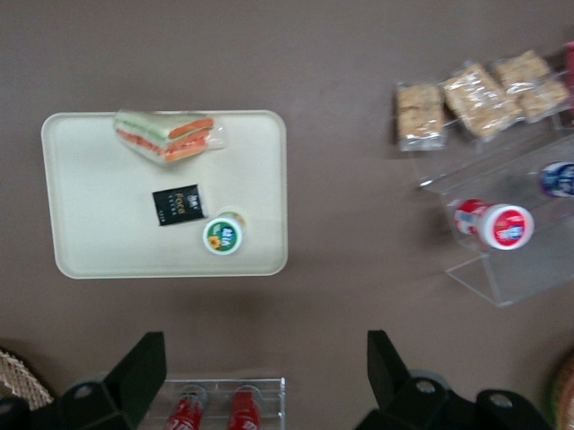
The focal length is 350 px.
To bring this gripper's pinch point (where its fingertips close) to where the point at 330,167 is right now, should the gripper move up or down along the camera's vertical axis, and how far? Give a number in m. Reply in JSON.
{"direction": "up", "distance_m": 0.131}

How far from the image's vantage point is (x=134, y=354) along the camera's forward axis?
11.9 cm

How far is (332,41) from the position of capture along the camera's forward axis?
53.5 centimetres

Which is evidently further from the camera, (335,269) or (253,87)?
(335,269)

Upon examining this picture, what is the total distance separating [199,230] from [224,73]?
10.04 inches

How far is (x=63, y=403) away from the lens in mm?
92

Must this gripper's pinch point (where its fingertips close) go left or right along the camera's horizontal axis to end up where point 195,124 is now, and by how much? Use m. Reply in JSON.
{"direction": "left", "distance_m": 0.129}

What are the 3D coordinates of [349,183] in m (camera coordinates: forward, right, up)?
(0.568, 0.096, 0.053)

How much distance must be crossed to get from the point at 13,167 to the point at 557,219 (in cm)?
90.3

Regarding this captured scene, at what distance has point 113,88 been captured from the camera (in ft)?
1.760

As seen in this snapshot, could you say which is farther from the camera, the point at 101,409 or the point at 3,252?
the point at 3,252

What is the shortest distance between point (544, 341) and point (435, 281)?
237 millimetres

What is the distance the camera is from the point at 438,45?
1.770ft

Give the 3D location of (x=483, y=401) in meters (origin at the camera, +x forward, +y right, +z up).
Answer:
(0.090, 0.051, -0.049)

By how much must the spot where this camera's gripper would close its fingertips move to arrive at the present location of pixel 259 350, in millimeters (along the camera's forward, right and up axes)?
(450, -45, -184)

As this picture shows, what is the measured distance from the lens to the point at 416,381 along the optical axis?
3.90 inches

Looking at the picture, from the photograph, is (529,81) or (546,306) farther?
(546,306)

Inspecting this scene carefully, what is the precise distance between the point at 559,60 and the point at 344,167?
37.9 cm

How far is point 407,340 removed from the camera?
610 mm

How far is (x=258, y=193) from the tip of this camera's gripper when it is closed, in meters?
0.422

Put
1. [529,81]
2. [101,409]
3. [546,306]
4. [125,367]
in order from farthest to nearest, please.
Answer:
[546,306] → [529,81] → [125,367] → [101,409]

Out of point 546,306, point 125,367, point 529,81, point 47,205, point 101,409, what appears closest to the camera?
point 101,409

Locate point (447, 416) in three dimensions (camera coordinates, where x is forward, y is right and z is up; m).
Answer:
(0.089, 0.041, -0.052)

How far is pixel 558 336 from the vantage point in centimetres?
61.6

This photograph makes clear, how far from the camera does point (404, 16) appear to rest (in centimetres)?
53.2

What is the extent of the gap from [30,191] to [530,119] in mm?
788

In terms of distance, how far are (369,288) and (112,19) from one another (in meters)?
0.595
